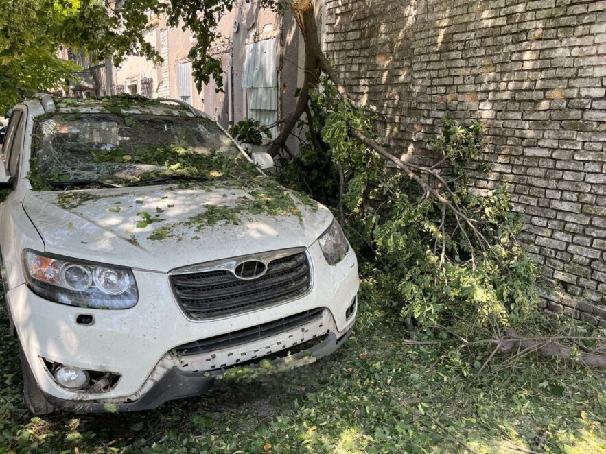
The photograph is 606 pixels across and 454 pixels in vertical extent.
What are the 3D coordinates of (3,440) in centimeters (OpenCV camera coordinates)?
(-162, 115, 234)

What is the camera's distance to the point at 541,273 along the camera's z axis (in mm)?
3908

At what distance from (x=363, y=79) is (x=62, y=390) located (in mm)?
5013

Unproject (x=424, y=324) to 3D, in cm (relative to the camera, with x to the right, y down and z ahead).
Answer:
(97, 78, 347)

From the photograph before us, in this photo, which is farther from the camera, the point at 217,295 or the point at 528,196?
the point at 528,196

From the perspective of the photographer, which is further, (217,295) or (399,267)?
(399,267)

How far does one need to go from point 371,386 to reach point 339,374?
0.25m

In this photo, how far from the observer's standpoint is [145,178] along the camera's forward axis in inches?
128

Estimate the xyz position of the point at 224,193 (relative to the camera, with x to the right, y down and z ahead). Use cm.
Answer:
(-57, -24, 313)

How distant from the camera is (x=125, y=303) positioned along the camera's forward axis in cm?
218

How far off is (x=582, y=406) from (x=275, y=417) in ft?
6.46

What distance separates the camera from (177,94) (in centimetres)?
1345

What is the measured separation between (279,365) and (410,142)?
3506mm

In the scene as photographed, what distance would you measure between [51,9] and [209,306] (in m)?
5.62

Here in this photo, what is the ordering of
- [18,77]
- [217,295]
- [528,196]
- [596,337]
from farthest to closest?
[18,77]
[528,196]
[596,337]
[217,295]

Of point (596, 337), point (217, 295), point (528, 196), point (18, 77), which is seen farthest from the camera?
point (18, 77)

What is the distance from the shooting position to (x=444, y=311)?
148 inches

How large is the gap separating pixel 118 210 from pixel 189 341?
3.13ft

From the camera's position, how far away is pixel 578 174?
3.57 m

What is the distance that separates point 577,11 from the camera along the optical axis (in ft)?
11.4

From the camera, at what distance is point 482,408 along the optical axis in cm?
274

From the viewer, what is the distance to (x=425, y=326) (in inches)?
137

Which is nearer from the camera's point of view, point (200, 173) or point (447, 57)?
point (200, 173)
